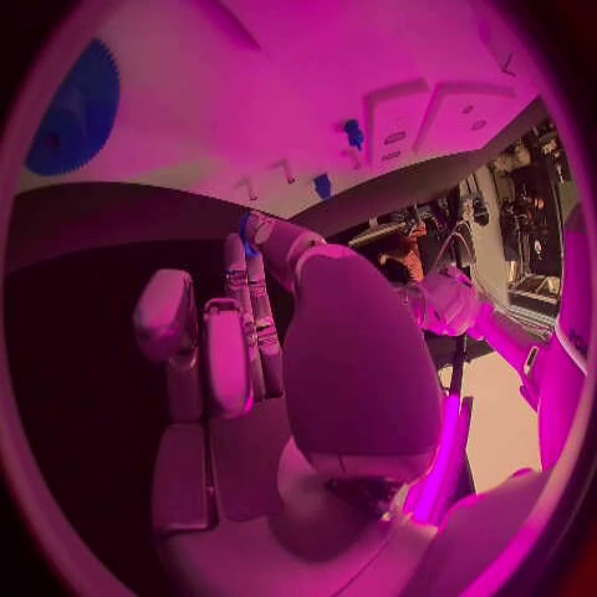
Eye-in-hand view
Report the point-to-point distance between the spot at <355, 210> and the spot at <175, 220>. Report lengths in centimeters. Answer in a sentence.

The spot at <355, 210> and the spot at <175, 220> sit about 40.7 cm from each other.

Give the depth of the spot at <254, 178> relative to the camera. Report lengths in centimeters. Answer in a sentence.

The spot at <254, 178> sits 15.6 cm from the camera.

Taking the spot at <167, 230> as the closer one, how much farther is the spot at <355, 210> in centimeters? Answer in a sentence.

Subtracting the depth of the spot at <167, 230> from that of the spot at <355, 210> gives 22.7 cm.

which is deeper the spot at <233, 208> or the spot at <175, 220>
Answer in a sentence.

Of the spot at <233, 208> and the spot at <175, 220>, the one with the larger depth is the spot at <233, 208>.

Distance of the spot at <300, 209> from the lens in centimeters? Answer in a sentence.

The estimated depth of the spot at <300, 209> from the camera is 28.8 cm.

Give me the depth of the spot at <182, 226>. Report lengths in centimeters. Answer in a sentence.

The spot at <182, 226> sits 19.4 cm from the camera.

